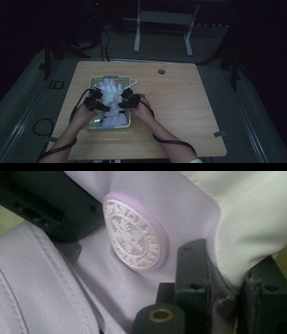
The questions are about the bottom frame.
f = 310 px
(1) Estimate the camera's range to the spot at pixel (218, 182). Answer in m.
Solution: It's roughly 0.082 metres from the lens.
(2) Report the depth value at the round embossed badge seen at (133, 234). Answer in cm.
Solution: That's 9.5 centimetres.
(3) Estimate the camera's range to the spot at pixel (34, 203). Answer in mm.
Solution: I'd say 109 millimetres.
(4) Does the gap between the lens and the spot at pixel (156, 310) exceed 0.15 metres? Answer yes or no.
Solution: No
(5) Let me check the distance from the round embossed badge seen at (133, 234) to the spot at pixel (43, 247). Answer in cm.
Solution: Roughly 3.9 centimetres.
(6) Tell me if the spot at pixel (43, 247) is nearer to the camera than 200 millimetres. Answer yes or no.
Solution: Yes
